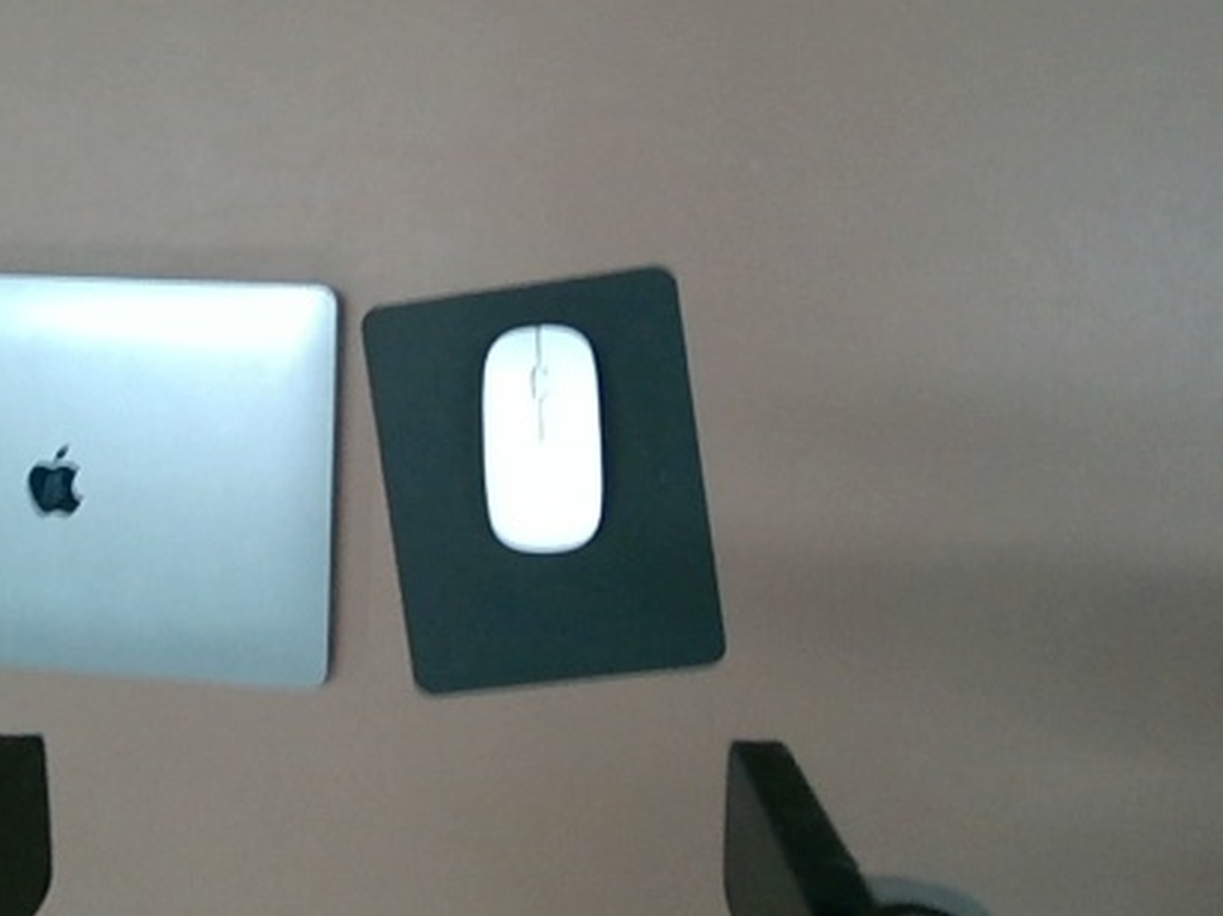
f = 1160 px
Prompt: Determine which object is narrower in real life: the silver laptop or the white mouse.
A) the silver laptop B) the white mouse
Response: B

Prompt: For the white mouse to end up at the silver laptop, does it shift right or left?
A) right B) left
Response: B

